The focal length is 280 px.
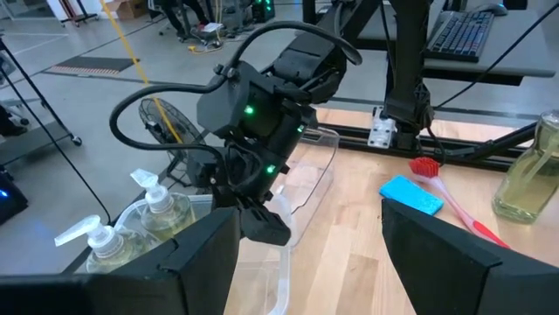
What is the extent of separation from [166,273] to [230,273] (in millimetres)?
38

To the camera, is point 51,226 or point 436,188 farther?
point 51,226

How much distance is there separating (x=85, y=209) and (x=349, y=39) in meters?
2.15

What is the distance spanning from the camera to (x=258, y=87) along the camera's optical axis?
0.30m

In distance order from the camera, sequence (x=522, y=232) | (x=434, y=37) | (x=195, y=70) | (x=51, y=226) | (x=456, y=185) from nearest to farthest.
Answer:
(x=522, y=232) → (x=456, y=185) → (x=434, y=37) → (x=51, y=226) → (x=195, y=70)

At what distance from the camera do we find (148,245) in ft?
1.08

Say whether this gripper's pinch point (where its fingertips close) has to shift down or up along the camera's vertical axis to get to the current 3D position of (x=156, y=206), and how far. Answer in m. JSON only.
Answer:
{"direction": "down", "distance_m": 0.036}

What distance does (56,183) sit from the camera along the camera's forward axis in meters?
2.15

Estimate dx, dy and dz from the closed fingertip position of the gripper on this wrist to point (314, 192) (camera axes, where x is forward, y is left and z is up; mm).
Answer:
(504, -62, -51)

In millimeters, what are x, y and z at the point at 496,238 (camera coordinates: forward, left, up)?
(474, -364, -132)

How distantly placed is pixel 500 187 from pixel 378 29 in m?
0.66

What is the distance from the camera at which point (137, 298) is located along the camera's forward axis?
0.04 m

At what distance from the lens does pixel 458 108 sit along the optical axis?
2408 mm

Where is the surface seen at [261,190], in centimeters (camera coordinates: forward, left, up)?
(34.5, 2.5, -3.6)

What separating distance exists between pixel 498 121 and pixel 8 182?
3648mm

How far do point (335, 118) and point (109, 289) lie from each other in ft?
2.67

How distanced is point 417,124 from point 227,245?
0.63 meters

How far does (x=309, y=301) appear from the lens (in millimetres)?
440

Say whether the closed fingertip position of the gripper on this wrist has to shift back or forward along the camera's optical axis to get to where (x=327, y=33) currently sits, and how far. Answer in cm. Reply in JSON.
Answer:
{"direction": "forward", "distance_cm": 18.9}

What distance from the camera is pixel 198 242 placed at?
7.2cm

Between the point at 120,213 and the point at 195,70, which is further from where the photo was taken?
the point at 195,70

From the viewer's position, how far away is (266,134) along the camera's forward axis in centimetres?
32.4

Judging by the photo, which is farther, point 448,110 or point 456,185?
point 448,110

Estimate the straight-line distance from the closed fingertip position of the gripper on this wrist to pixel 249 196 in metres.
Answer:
0.24

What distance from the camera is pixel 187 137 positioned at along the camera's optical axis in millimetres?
1669

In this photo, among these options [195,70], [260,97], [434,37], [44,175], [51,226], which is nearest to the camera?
[260,97]

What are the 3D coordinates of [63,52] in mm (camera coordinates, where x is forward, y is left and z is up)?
(4503, 3516, 1728)
